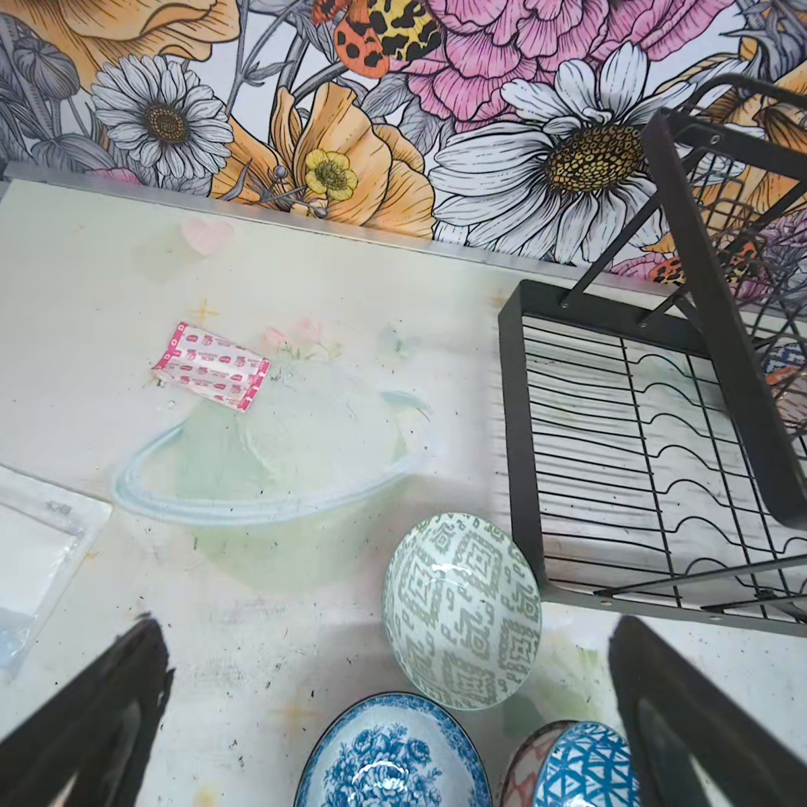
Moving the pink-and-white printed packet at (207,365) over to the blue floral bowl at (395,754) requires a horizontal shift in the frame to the right.
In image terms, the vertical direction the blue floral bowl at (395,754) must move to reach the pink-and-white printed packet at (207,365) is up.
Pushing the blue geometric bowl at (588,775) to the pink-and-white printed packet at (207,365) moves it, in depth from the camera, farther
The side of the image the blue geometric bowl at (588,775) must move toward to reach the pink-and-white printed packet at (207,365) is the left.
